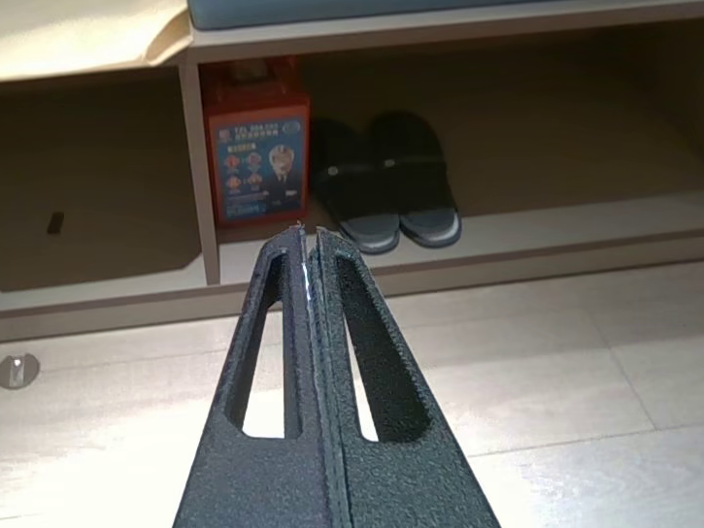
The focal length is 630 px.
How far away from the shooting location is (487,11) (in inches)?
25.81

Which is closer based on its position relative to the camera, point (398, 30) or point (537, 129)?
point (398, 30)

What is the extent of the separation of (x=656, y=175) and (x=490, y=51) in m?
0.375

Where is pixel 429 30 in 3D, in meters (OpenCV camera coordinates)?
(0.072, -0.226, 0.636)

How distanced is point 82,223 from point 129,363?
224 millimetres

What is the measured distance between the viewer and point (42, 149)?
0.969 meters

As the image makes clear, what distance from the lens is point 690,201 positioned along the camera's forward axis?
1021 millimetres

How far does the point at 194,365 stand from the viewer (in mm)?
834

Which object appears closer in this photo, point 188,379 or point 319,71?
point 188,379

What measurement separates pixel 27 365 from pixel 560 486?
2.276 ft

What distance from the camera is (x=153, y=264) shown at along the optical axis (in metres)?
0.847

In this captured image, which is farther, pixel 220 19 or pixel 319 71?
pixel 319 71

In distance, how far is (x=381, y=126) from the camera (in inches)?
41.09

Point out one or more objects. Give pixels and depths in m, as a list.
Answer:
- shelf (600,220): 0.979 m

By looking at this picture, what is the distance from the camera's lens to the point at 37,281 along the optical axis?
2.657 feet

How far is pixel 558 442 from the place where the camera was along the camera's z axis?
824mm

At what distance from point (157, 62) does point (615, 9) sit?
452mm

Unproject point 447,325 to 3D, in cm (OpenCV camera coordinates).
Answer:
(12.9, 8.7, 92.0)
